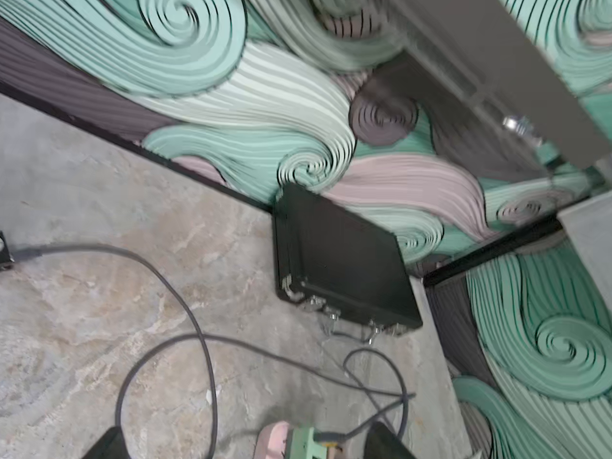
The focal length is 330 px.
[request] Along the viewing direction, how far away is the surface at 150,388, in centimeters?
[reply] ~32.7cm
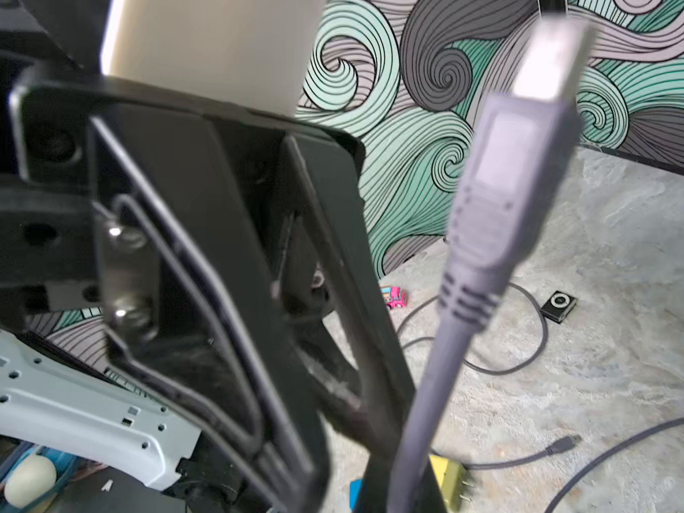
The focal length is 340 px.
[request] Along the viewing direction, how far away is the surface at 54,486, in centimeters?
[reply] ~63.3cm
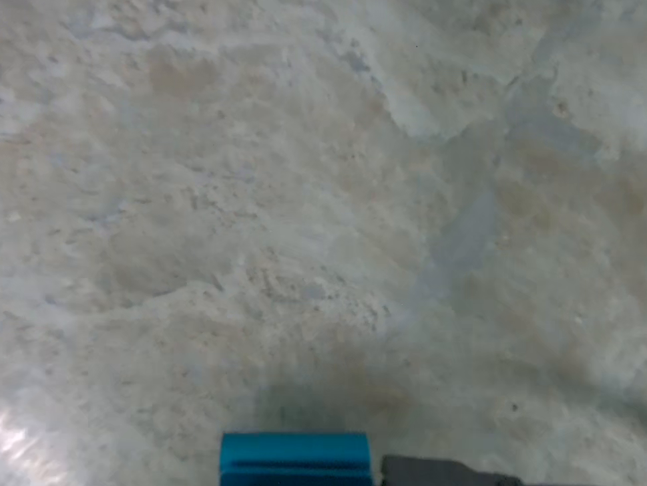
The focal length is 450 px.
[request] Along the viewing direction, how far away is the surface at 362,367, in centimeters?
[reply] ~10.2cm
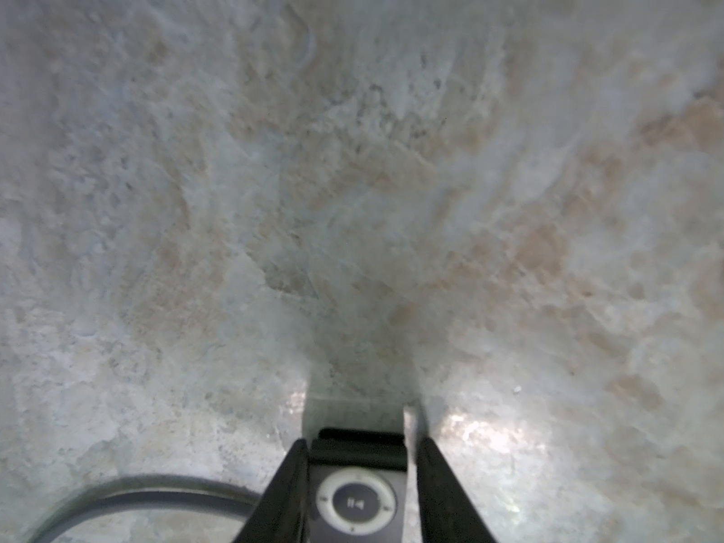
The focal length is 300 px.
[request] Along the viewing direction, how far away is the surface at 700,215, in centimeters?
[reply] ~7.3cm
